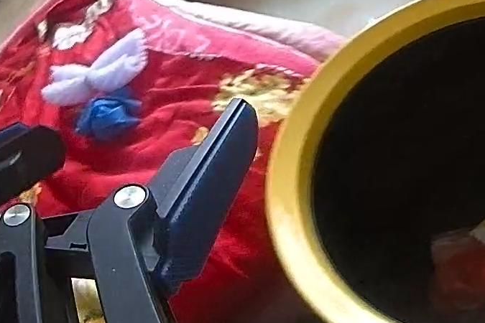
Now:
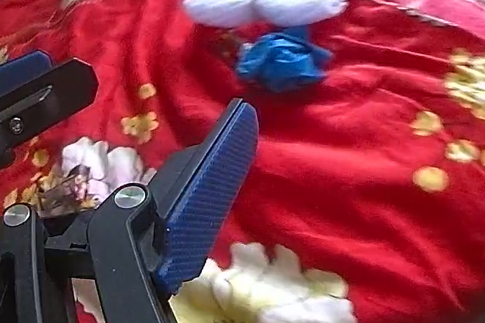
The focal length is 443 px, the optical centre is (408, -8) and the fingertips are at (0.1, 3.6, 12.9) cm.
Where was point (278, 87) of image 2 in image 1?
[103, 136]
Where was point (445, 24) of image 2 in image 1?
[214, 57]
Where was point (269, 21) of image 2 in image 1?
[99, 91]
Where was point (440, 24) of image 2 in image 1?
[211, 58]
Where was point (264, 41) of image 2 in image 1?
[89, 104]
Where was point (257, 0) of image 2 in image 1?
[88, 76]
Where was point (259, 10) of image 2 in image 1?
[90, 84]
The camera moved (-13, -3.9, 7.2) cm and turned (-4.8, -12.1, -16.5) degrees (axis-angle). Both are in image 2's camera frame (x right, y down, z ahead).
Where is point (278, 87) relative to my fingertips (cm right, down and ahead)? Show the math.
In image 1: (103, 136)
Lens distortion: too large to triangulate
Depth by eye ≈ 29.5 cm
Right of the camera ≈ -9.1 cm
Down from the camera ≈ 6.6 cm
From the fingertips = (right, down, depth) − fingertips = (-9.1, 6.6, 29.5) − (0.1, 3.6, 12.9) = (-9.2, 3.0, 16.6) cm
Between the fingers? no
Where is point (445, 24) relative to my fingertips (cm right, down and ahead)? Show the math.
In image 1: (214, 57)
Lens distortion: too large to triangulate
Depth by eye ≈ 33.8 cm
Right of the camera = (x − centre x) × depth / focal length = (445 − 408) × 33.8 / 443 = 2.8 cm
Down from the camera = (y − centre y) × depth / focal length = (24 − (-8)) × 33.8 / 443 = 2.4 cm
From the fingertips = (right, down, depth) − fingertips = (2.8, 2.4, 33.8) − (0.1, 3.6, 12.9) = (2.7, -1.2, 20.9) cm
Between the fingers? no
